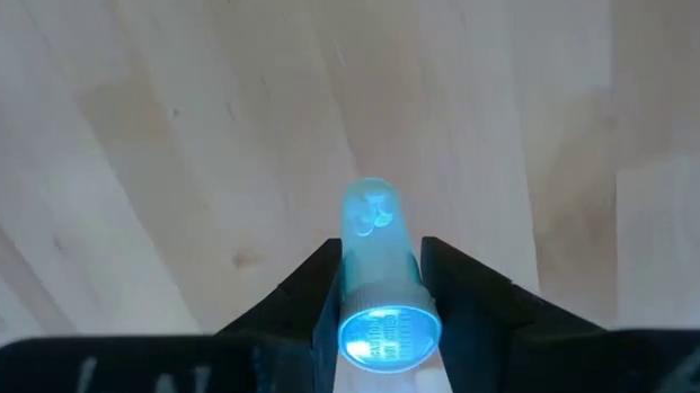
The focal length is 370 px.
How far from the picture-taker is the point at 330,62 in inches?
7.65

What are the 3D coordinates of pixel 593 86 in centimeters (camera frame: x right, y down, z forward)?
(12.9, -5.9, 19.2)

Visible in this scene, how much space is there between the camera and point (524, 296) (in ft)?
0.228

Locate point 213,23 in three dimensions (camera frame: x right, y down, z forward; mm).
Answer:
(-72, -92, 190)

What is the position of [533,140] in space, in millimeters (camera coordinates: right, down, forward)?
(104, -32, 205)

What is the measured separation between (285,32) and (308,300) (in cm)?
16.3

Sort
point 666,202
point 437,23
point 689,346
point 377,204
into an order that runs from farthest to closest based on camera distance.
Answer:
point 666,202 → point 437,23 → point 377,204 → point 689,346

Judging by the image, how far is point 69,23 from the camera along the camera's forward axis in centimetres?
19.4

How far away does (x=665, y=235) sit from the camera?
0.224 meters

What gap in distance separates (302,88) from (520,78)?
11.7 cm

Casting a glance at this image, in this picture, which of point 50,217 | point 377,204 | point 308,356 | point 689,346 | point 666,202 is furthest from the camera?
point 50,217

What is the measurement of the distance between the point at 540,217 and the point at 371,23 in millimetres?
152

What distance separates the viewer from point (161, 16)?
0.190 m

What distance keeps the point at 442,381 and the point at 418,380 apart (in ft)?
0.059

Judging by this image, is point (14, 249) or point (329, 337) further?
point (14, 249)

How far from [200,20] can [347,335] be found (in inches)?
7.15

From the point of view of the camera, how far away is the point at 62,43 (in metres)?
0.198

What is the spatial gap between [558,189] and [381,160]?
0.107m

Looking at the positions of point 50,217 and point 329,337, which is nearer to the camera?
point 329,337

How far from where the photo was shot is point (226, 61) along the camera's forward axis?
19.7 cm

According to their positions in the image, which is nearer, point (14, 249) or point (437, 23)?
point (437, 23)

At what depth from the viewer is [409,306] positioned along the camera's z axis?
8.2cm

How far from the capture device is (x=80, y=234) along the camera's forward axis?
0.811ft
